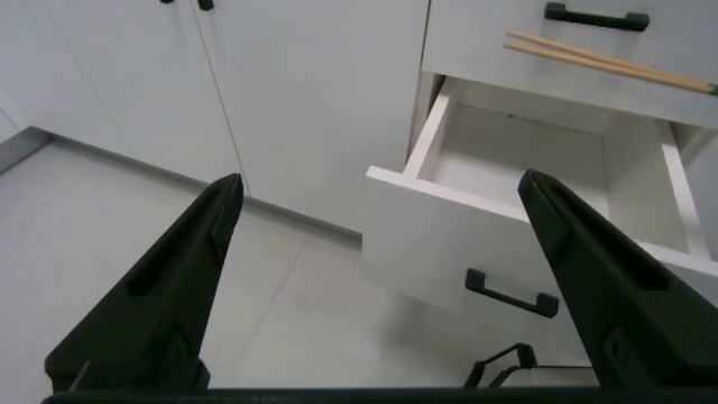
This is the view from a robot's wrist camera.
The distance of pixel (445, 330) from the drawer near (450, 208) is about 0.53 meters.
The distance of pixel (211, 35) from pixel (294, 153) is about 0.25 meters.
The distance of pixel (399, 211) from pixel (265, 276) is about 0.57 meters.
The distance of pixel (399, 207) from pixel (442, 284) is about 0.14 meters.
